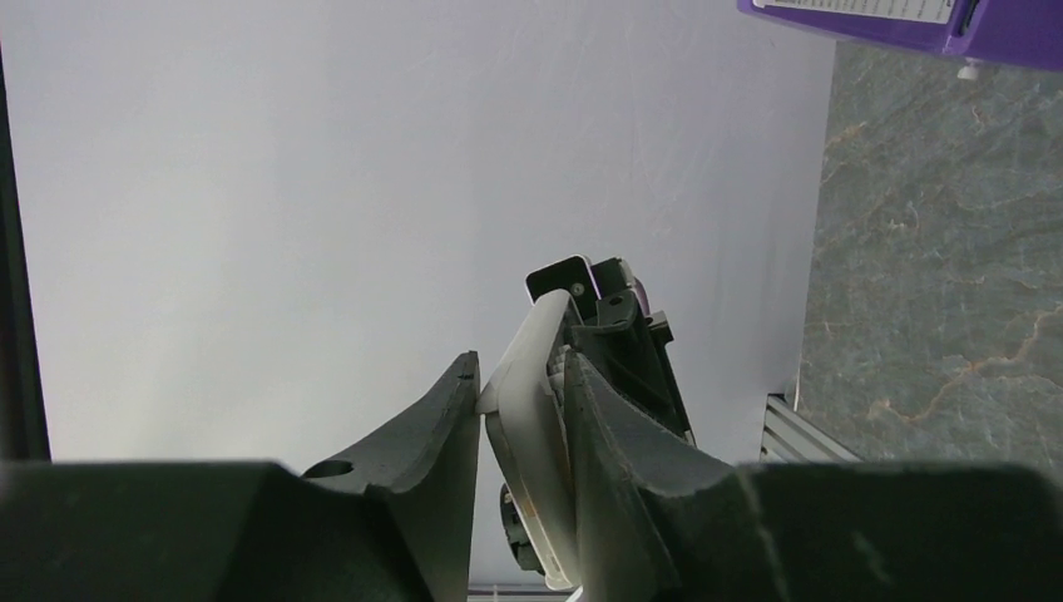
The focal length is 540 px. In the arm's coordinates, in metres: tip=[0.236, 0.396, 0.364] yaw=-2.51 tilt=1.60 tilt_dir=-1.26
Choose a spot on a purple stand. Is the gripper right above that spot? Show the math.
Purple stand: at (998, 30)
Going straight down, the gripper lands: right of the image
Error right in the image ≈ 0.082 m, after correcting for the viewing angle (in raw pixels, the point is left of the landing spot)
Error up in the image ≈ 0.257 m
Image right, in the arm's axes = (cos(yaw), sin(yaw)) = (cos(-2.51), sin(-2.51)) = (-0.807, -0.590)
Image up, in the arm's axes = (-sin(yaw), cos(yaw)) = (0.590, -0.807)
Move = error right × image right + error up × image up = 0.082 × (-0.807, -0.590) + 0.257 × (0.590, -0.807) = (0.085, -0.256) m
Goal = tip + move = (0.236, 0.396) + (0.085, -0.256) = (0.321, 0.140) m
Distance to move = √(0.085² + (-0.256)²) = 0.270 m
Lined up (within 0.02 m)? 0.270 ≥ 0.02, so no
